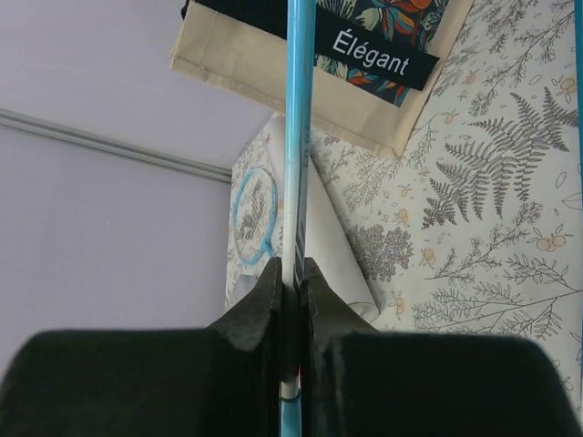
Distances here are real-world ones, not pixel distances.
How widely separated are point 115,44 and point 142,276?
0.478 m

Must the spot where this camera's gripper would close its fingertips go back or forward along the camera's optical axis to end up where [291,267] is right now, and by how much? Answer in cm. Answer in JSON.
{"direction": "back", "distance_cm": 3.7}

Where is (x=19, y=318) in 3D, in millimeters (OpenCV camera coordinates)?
(-523, 182, 670)

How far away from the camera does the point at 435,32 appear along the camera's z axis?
36.8cm

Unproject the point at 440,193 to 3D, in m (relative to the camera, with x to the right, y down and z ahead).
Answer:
(0.145, -0.029, 0.356)

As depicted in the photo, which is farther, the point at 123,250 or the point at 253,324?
the point at 123,250

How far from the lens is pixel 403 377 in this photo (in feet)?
0.101

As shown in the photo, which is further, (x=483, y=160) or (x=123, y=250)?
(x=123, y=250)

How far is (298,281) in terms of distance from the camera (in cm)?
11.4

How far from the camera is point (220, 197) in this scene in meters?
0.994

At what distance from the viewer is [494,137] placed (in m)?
0.315

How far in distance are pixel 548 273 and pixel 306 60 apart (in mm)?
255

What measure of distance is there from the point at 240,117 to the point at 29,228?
19.63 inches

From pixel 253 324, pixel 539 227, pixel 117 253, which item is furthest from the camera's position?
pixel 117 253

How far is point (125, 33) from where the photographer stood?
59.8 centimetres

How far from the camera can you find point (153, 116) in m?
0.789

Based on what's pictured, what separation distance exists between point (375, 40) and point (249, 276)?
47.5 centimetres

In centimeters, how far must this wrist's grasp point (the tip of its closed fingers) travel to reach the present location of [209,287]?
77.9

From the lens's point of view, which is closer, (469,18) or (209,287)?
(469,18)

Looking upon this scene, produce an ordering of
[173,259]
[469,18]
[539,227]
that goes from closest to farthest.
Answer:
1. [539,227]
2. [469,18]
3. [173,259]

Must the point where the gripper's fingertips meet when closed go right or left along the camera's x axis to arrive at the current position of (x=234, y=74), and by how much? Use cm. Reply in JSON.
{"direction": "left", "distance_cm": 5.6}

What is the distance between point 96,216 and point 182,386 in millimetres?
889

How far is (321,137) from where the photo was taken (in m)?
0.586

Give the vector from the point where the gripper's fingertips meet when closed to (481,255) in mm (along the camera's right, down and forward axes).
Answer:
(162, 9, 155)

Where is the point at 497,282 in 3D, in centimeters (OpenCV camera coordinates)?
(16.5, 4.9, 28.8)

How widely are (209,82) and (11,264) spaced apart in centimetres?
63.4

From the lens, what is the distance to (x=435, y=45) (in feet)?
1.228
